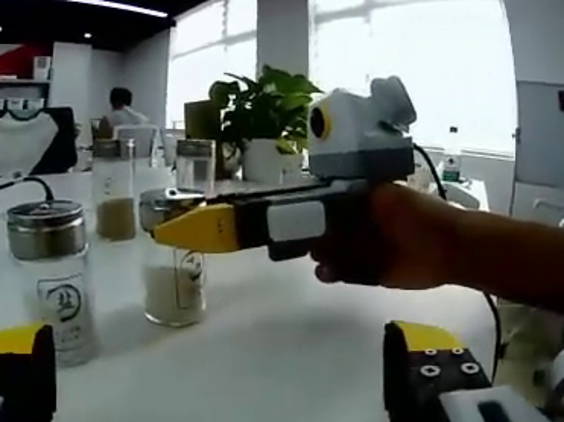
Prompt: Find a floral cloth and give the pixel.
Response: Floral cloth not found

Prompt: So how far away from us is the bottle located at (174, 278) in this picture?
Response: Roughly 190 mm

